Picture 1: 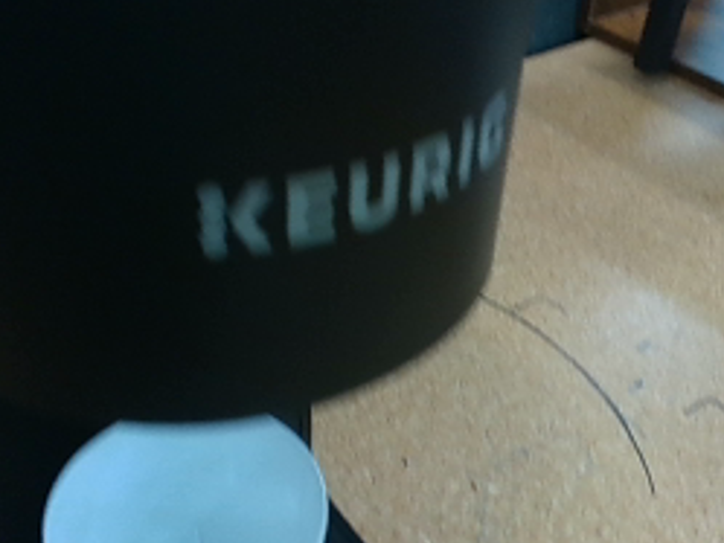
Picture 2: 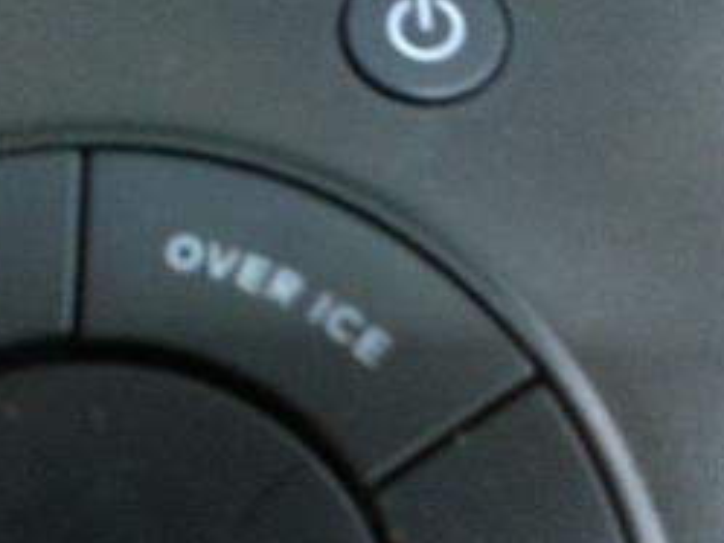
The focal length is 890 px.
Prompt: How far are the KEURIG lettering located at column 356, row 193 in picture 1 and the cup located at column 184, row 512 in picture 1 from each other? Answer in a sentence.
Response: The estimated distance from the cup located at column 184, row 512 in picture 1 to the KEURIG lettering located at column 356, row 193 in picture 1 is 193 millimetres.

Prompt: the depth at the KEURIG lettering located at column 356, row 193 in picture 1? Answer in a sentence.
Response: From where the picture was taken, the KEURIG lettering located at column 356, row 193 in picture 1 is about 124 millimetres away.

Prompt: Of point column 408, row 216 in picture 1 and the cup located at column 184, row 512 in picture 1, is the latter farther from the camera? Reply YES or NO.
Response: YES

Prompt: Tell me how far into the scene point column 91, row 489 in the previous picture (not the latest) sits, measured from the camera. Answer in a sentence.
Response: Point column 91, row 489 in the previous picture (not the latest) is at a depth of 249 millimetres.

